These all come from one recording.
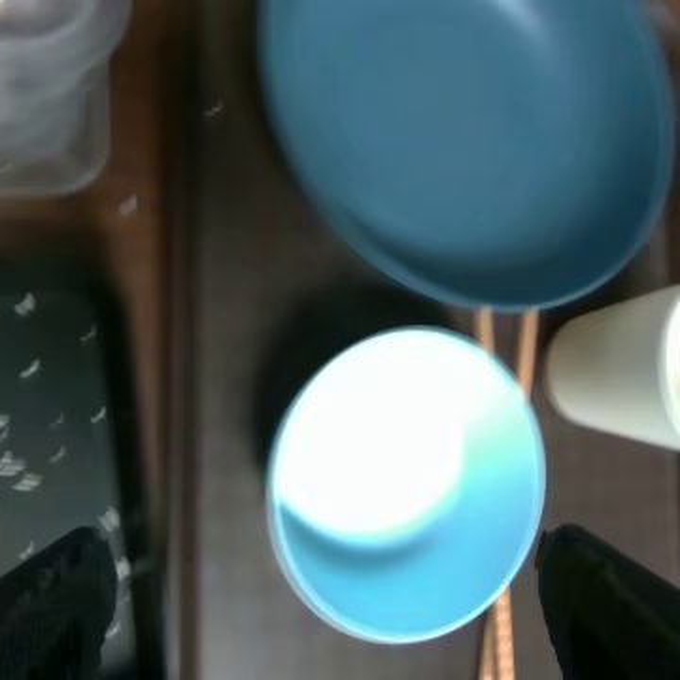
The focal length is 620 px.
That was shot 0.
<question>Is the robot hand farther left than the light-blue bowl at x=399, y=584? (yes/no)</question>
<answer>yes</answer>
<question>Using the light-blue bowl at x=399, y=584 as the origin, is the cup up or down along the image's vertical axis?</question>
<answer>up</answer>
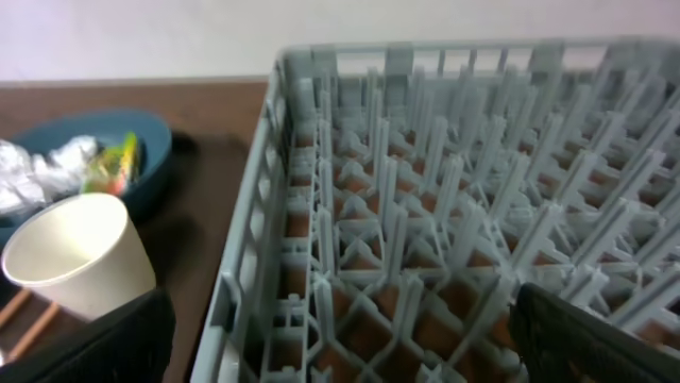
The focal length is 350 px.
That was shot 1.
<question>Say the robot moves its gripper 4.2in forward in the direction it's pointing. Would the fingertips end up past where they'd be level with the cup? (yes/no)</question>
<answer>no</answer>
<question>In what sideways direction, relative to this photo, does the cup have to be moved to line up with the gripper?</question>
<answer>right</answer>
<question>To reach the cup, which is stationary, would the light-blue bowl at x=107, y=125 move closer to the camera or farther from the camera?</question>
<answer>closer</answer>
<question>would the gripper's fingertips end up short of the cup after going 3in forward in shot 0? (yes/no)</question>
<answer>yes</answer>
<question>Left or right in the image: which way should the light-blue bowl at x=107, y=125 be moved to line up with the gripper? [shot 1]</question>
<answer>right</answer>
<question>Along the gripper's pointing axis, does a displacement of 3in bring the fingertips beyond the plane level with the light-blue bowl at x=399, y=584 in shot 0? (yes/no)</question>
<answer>no</answer>
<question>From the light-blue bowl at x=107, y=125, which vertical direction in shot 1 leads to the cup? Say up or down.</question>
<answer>down</answer>
